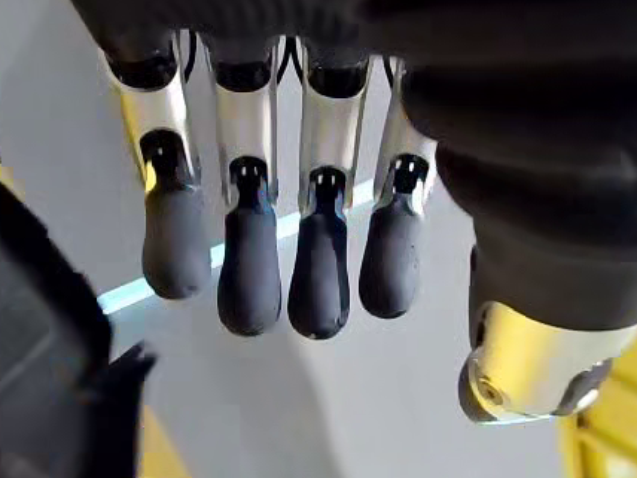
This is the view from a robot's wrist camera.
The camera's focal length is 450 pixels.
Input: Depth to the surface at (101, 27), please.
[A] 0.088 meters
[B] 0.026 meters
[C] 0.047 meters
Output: [A] 0.088 meters
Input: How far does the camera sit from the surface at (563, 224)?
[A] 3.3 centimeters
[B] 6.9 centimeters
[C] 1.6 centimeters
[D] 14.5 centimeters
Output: [B] 6.9 centimeters
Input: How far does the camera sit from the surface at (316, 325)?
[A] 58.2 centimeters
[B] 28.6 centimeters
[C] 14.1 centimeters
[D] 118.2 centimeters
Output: [C] 14.1 centimeters
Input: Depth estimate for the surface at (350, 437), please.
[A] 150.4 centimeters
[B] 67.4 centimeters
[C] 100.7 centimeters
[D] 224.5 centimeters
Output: [C] 100.7 centimeters
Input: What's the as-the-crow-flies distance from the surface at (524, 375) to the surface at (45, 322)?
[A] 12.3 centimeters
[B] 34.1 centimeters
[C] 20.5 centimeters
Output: [C] 20.5 centimeters
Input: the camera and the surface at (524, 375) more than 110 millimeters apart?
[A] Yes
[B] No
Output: [A] Yes
